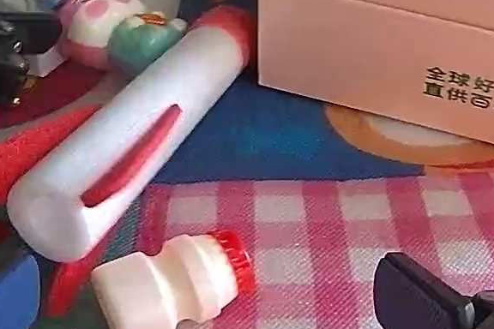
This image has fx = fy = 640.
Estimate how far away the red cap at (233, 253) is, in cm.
20.4
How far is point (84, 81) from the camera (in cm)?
29.8
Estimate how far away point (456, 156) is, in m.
0.24
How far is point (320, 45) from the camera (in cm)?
25.7
